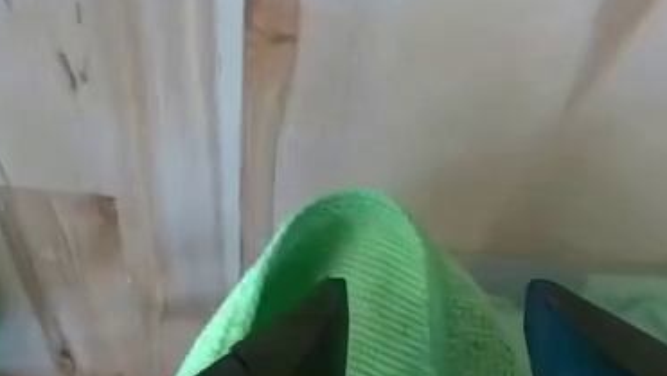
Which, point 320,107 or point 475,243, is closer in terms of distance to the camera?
point 320,107

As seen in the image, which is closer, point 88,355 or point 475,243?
point 475,243

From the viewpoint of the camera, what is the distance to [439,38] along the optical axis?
0.17 meters

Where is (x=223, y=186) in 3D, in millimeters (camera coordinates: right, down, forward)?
(-38, 0, 213)

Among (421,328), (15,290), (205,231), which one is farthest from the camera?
(15,290)

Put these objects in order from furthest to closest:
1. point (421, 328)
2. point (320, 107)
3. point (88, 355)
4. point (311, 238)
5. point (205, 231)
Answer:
point (88, 355), point (205, 231), point (320, 107), point (311, 238), point (421, 328)

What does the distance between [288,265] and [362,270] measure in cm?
1.8

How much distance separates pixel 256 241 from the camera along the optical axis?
0.23 m

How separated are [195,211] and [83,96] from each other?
5.6 centimetres

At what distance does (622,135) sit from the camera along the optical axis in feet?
0.63

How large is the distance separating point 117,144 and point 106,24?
0.143 ft

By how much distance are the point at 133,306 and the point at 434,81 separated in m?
0.17

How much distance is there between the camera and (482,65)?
177mm

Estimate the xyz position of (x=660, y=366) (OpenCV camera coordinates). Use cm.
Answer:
(4.0, 2.2, 6.6)

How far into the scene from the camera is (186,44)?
0.577ft

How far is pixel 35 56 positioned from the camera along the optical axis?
0.590 feet

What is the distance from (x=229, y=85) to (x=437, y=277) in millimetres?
99

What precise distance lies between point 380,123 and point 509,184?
0.06m

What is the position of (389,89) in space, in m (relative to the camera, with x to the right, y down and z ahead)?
(0.018, -0.031, 0.184)

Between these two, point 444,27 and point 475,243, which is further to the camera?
point 475,243

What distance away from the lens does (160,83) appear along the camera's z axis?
18.5cm

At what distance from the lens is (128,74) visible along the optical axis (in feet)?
0.60

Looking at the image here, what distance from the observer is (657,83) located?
179mm
